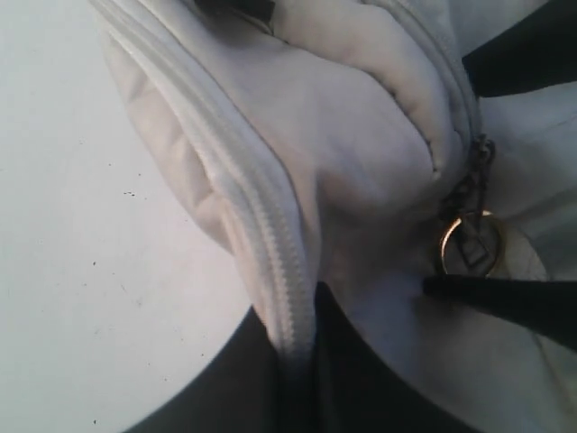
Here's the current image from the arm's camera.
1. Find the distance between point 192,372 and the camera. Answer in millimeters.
about 299 millimetres
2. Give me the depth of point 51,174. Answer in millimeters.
about 352 millimetres
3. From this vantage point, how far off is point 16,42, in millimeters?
about 387 millimetres
